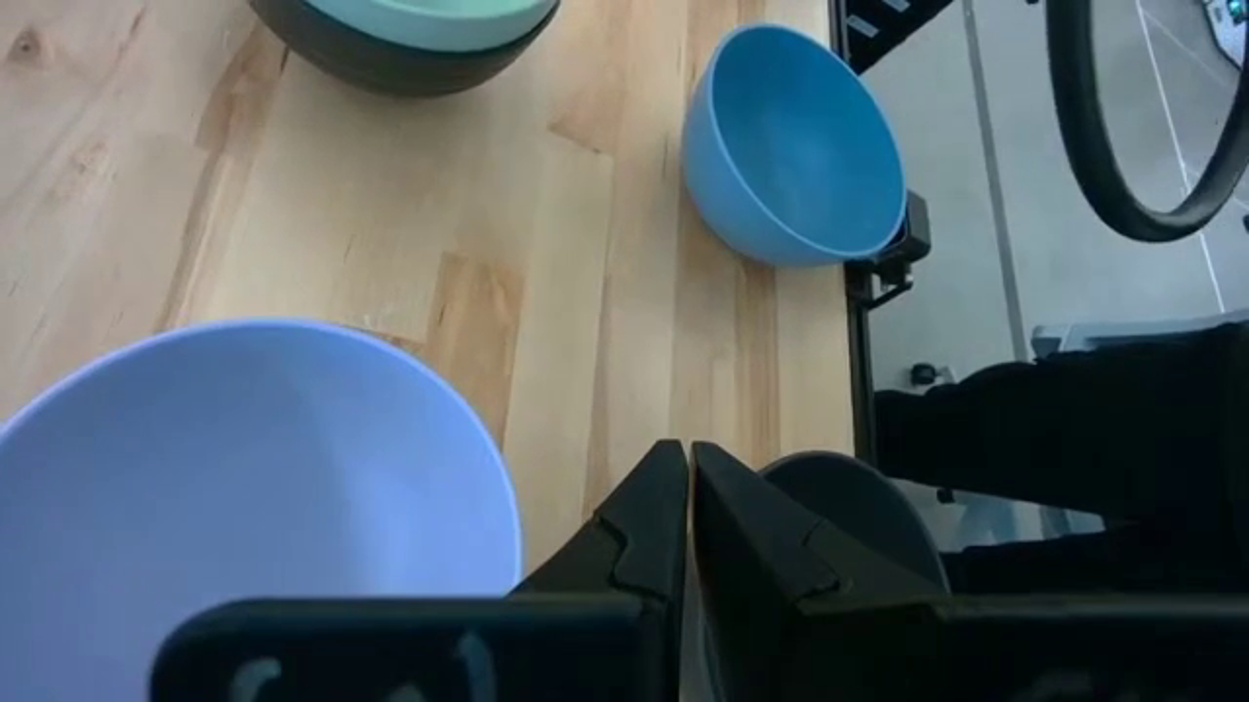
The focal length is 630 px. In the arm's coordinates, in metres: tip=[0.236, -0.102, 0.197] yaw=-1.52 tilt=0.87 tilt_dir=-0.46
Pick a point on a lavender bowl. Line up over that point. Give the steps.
Lavender bowl: at (233, 486)
Where the gripper would land: (453, 541)
Error right in the picture ≈ -0.074 m
Error up in the picture ≈ 0.019 m
Picture right, in the arm's axes = (cos(yaw), sin(yaw)) = (cos(-1.52), sin(-1.52)) = (0.051, -0.999)
Picture up, in the arm's axes = (-sin(yaw), cos(yaw)) = (0.999, 0.051)
Move = error right * picture right + error up * picture up = -0.074 * (0.051, -0.999) + 0.019 * (0.999, 0.051) = (0.015, 0.075) m
New position = tip + move = (0.236, -0.102) + (0.015, 0.075) = (0.251, -0.027) m
Distance to move = sqrt(0.015^2 + 0.075^2) = 0.076 m
Already lined up (within 0.02 m)? 0.076 >= 0.02, so no
